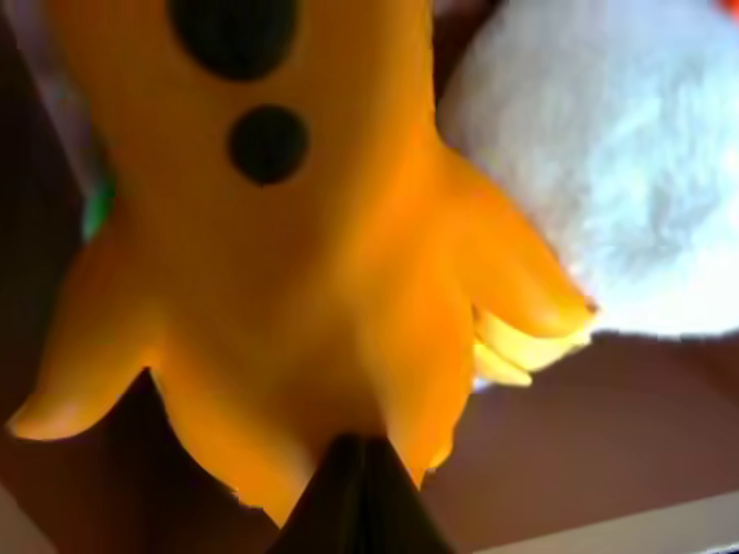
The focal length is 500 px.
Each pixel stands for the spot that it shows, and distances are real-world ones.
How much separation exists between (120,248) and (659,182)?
97mm

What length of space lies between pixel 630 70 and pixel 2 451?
0.434ft

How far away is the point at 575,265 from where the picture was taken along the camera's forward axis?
0.330 feet

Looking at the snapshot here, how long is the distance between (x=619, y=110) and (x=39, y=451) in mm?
129

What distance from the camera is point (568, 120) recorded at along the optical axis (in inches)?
3.75

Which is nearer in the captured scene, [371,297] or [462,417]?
[371,297]

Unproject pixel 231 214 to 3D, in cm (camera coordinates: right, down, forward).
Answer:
(-2.1, -0.9, 7.6)

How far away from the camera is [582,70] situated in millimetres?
94

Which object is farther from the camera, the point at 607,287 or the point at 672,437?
the point at 672,437

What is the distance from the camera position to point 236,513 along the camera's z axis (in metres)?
0.140

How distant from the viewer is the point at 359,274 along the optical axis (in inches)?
3.20

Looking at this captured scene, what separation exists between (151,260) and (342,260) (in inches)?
1.20

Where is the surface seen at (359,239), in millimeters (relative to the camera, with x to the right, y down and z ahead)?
(-2, -6, 79)

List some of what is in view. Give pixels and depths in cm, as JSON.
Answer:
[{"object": "white plush toy", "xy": [639, 170], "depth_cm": 9.5}]

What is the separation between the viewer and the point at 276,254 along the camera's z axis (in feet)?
0.257

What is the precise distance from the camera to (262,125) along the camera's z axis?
0.070 m

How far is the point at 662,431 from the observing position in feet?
0.500

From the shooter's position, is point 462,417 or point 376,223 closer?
point 376,223
